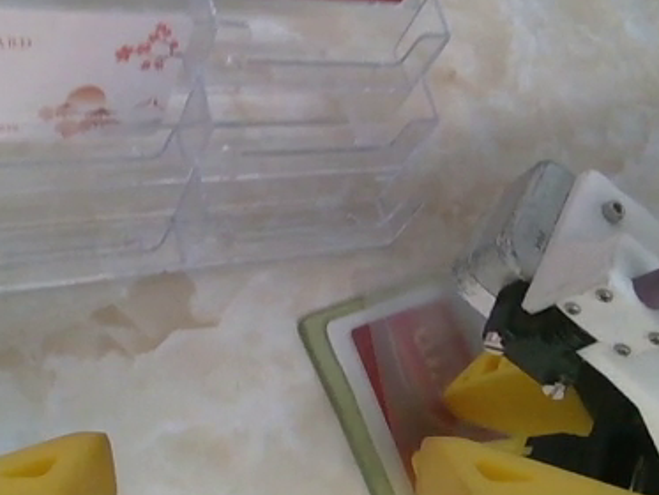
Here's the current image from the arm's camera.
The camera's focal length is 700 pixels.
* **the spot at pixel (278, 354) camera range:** 0.26 m
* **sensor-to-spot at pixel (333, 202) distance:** 0.31 m
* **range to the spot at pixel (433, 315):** 0.31 m
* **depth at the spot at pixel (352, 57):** 0.35 m
